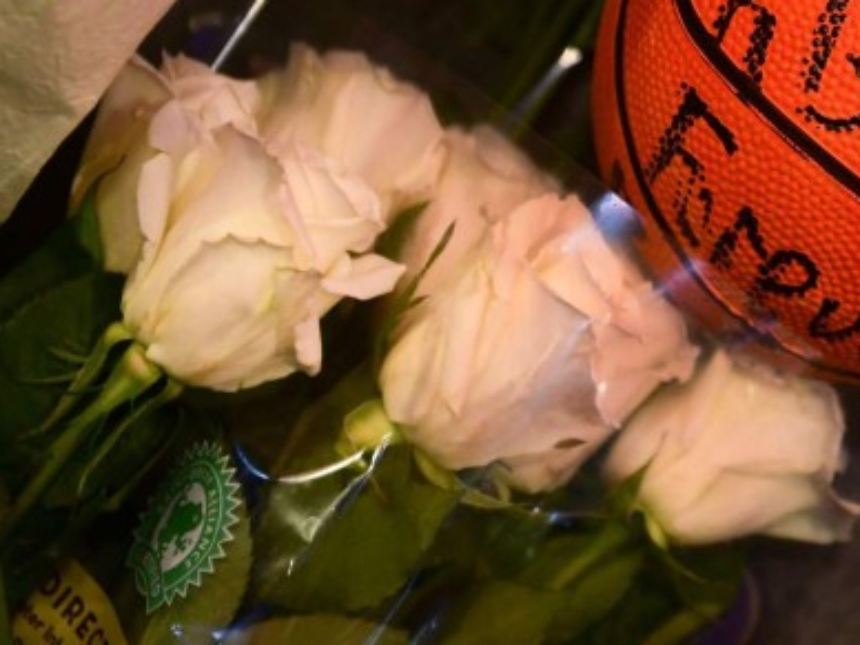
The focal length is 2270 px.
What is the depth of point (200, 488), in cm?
49.2
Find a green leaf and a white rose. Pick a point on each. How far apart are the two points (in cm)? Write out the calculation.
Green leaf: at (41, 362), depth ≈ 50.3 cm
White rose: at (224, 227), depth ≈ 47.0 cm
Gap across the image ≈ 5.5 cm
Depth gap = 50.3 - 47.0 = 3.3 cm
Straight-line distance = √(gap across the image² + depth gap²) = √(5.5² + 3.3²) = 6.4 cm
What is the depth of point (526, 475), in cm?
49.3
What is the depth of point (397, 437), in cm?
48.1
